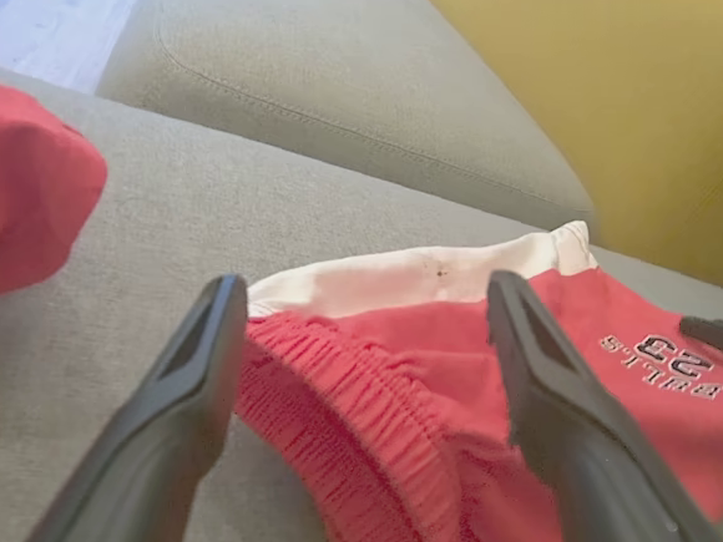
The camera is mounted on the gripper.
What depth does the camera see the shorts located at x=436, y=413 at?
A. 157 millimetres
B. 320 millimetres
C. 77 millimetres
A

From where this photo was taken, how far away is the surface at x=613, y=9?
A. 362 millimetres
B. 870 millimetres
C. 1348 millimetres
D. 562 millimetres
B

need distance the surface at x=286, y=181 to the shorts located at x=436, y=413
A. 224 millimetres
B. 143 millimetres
A

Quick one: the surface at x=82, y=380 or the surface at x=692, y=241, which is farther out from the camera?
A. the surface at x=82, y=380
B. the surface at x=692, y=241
B

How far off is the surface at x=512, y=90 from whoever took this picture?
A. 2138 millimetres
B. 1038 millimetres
B

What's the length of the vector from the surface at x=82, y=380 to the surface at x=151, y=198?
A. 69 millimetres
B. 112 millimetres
B

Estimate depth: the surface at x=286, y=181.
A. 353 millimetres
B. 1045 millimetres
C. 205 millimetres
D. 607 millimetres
A

